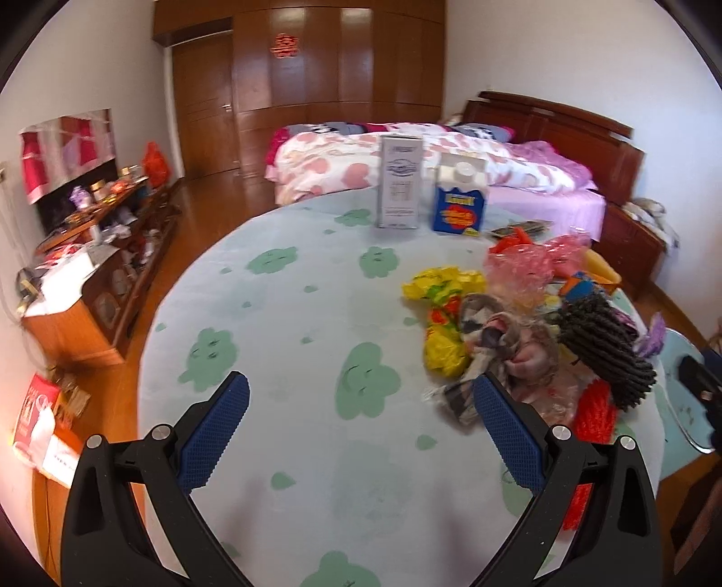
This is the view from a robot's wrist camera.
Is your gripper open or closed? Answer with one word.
Open
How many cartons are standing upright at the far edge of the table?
Two cartons
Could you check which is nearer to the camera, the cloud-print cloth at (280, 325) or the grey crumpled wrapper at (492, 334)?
The grey crumpled wrapper is the nearer one.
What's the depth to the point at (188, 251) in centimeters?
Its depth is about 154.8 centimeters.
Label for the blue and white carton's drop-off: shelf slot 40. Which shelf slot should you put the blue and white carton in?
Slot 40
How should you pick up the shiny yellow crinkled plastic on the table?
Pinch a loose fold gently and lift slowly so the thin plastic doesn't tear.
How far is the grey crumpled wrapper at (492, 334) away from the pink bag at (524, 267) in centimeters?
About 6.3 centimeters apart.
